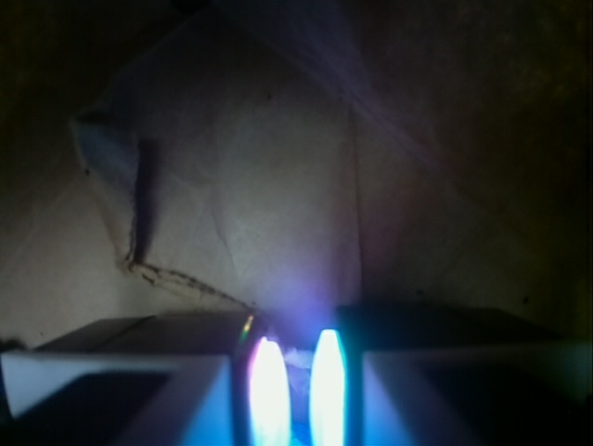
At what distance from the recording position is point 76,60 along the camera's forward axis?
0.220 feet

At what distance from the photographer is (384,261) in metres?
0.063

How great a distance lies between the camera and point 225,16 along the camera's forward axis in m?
0.067

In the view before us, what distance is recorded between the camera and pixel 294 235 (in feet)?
0.214

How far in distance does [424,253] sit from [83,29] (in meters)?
0.092

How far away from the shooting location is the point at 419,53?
63 millimetres

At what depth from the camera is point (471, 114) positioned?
0.203ft

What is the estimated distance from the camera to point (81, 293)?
2.64 inches

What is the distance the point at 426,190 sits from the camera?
0.206ft

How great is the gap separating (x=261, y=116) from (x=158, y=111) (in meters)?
0.024

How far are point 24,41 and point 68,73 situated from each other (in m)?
0.016

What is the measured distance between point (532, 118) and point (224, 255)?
0.237ft

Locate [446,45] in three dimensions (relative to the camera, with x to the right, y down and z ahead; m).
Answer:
(0.036, -0.039, 0.063)

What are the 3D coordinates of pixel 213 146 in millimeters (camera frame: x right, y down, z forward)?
(-15, -18, 68)

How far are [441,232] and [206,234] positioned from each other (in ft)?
0.163

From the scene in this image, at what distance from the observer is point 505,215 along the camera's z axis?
60mm

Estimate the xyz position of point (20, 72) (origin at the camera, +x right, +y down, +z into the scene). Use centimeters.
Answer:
(-6.3, -3.8, 6.7)

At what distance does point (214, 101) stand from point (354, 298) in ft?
0.172
